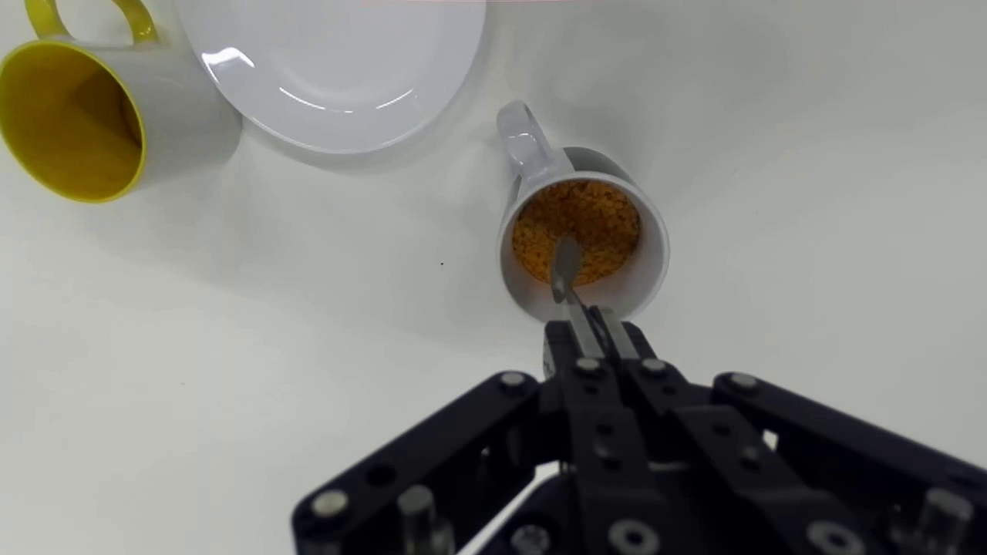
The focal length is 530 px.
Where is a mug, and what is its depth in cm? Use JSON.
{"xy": [118, 118], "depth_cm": 35.1}
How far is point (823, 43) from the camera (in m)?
0.31
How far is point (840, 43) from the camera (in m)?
0.31
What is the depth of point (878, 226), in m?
0.35
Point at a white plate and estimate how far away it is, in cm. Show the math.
Location: (341, 70)
Edge pixels: (212, 76), (465, 76)
Apparent size = 465 - 212 = 253 px
True size ≈ 16.2 cm
Depth = focal length * true size / apparent size = 530 * 16.2 / 253 = 33.9 cm
